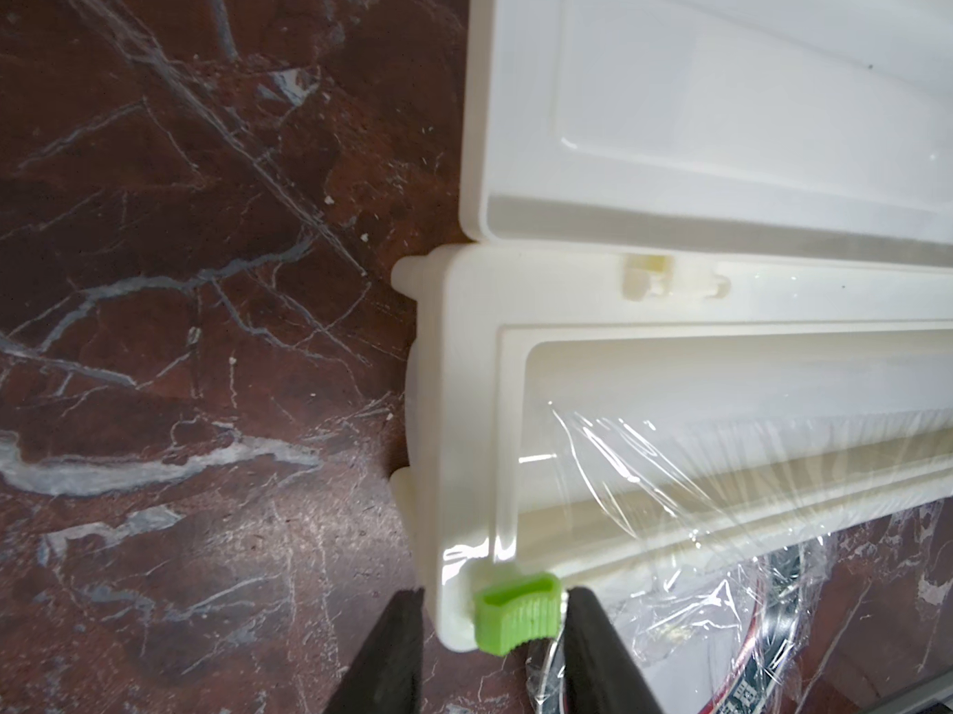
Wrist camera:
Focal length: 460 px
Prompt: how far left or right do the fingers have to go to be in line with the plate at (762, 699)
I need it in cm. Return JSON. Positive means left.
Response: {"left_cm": -17.1}

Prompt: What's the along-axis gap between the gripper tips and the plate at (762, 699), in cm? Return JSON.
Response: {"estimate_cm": 10.4}

